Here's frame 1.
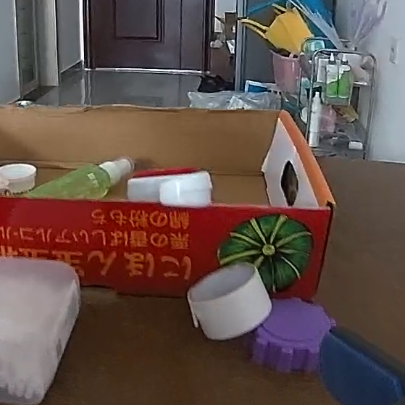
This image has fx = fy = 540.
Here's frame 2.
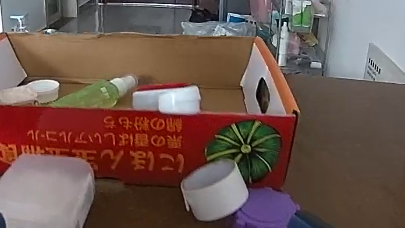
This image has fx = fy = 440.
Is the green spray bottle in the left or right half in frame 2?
left

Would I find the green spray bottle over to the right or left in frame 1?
left

